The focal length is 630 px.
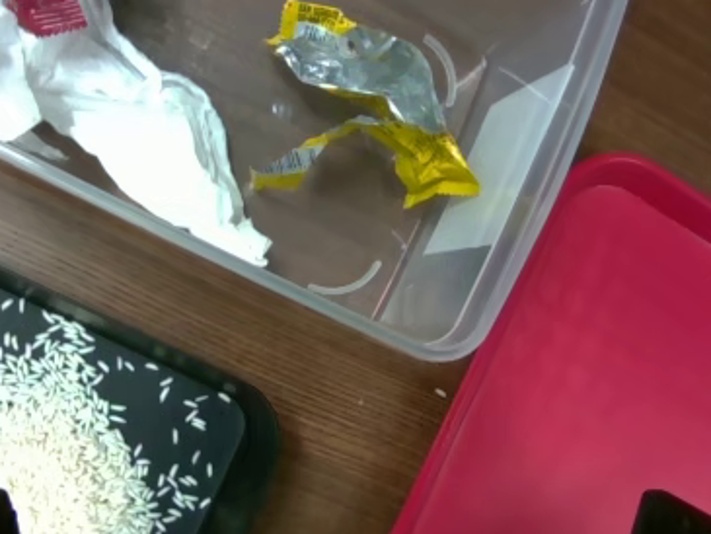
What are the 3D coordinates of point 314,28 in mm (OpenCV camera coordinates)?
(-18, -100, 271)

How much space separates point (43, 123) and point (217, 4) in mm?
99

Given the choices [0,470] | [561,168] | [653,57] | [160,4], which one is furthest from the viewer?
[653,57]

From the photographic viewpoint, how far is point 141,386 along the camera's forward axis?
27.5cm

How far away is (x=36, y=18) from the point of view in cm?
25.0

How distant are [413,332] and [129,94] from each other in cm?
16.0

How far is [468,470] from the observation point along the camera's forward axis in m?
0.311

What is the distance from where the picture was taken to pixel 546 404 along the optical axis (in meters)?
0.326

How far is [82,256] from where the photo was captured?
0.278 m

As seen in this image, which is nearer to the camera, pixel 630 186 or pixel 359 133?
pixel 359 133

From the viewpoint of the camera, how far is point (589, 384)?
1.095 ft

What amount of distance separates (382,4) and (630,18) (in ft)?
0.485

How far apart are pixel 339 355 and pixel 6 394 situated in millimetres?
148

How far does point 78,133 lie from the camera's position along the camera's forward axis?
0.849ft

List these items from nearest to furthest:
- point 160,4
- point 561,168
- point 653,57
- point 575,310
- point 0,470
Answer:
point 561,168, point 0,470, point 160,4, point 575,310, point 653,57

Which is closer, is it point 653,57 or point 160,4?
point 160,4

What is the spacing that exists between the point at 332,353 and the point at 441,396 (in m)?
0.060

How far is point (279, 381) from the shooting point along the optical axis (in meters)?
0.295

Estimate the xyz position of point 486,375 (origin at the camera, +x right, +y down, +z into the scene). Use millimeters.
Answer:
(65, 55, 319)

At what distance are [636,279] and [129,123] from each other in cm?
26.9

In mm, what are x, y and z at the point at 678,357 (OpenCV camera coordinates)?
(177, 50, 349)

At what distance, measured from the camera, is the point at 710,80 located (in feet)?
1.244

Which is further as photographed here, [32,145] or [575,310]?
[575,310]
